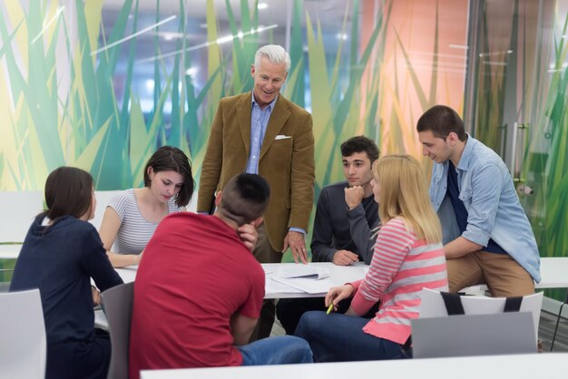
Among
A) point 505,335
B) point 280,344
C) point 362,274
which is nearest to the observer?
point 505,335

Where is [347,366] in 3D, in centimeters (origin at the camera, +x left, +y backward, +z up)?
(-17, -174, -46)

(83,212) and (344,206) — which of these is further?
(344,206)

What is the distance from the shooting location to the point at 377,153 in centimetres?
384

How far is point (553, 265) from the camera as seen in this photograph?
398cm

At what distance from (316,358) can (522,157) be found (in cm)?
349

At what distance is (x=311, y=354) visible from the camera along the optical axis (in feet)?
8.28

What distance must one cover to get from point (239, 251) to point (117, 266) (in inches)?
46.9

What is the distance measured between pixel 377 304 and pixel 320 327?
2.37 feet

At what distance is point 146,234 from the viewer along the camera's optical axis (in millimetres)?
3322

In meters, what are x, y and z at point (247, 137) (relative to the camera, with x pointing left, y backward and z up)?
(0.21, -3.85, 0.30)

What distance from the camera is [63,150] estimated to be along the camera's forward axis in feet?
16.5

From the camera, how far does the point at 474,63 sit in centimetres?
593

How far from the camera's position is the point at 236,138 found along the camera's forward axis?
3.87 m

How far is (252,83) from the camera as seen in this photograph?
17.7 feet

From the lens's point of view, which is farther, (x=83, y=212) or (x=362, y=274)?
(x=362, y=274)

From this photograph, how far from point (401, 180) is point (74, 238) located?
1275mm

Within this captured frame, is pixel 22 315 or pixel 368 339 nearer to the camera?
pixel 22 315

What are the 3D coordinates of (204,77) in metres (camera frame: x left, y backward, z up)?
(0.63, -5.33, 0.88)

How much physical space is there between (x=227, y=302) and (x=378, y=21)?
13.5 feet

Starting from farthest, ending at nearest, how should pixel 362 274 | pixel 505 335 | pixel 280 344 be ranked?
pixel 362 274
pixel 280 344
pixel 505 335

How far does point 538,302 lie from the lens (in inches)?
92.0

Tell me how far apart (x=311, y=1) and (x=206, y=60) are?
1003 mm
